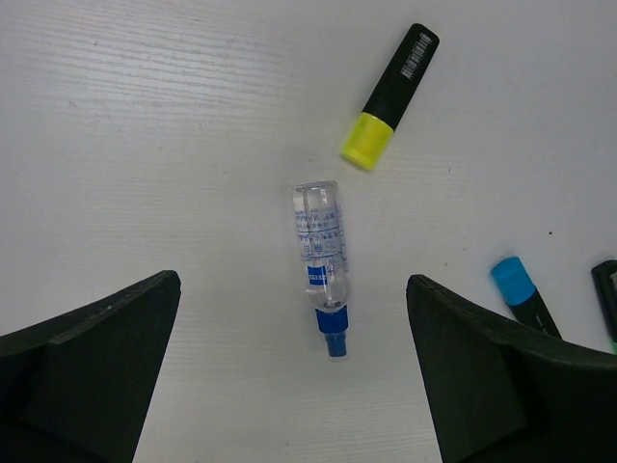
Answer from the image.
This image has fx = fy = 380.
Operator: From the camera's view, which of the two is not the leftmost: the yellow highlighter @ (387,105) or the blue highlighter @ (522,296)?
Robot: the blue highlighter
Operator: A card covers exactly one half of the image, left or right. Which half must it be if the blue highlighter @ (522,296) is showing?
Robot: left
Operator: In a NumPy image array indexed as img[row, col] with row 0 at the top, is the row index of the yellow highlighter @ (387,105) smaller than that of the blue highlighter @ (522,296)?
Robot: yes
